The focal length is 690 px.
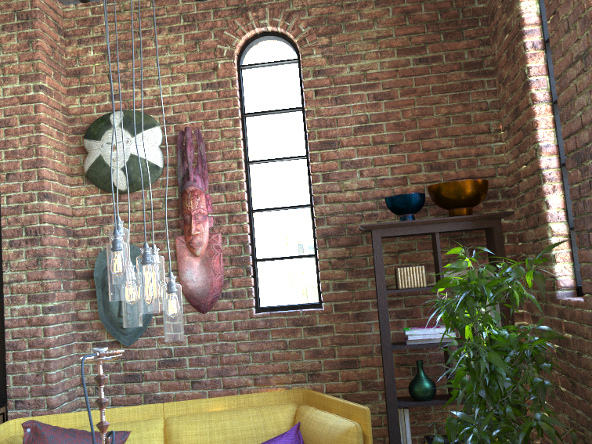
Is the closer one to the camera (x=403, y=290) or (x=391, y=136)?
(x=403, y=290)

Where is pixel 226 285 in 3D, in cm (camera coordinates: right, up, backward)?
(-42, -39, -420)

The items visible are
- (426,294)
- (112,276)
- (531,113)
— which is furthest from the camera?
(426,294)

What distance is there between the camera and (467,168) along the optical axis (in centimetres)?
414

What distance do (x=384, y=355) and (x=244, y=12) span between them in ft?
7.42

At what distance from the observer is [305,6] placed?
428 centimetres

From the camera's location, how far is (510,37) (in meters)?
3.71

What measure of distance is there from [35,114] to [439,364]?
2.79 meters

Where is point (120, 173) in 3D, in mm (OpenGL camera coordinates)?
(-1084, 299, -4192)

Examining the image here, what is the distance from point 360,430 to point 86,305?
1.90 meters

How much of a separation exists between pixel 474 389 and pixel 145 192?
94.4 inches

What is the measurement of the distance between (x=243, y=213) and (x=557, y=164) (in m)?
1.80

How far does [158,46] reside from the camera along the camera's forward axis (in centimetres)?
436

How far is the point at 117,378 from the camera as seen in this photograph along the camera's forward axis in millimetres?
4218

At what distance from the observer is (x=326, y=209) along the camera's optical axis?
13.7 feet

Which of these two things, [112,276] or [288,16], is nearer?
[112,276]

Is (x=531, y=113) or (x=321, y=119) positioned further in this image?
(x=321, y=119)

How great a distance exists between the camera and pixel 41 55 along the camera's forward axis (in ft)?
13.3

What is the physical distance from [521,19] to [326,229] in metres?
1.58

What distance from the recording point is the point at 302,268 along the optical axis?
169 inches

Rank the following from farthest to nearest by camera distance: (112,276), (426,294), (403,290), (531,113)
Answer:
(426,294), (403,290), (531,113), (112,276)

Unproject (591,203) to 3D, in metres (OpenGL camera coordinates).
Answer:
(1.15, 0.07, -2.75)

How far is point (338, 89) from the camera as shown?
423 cm
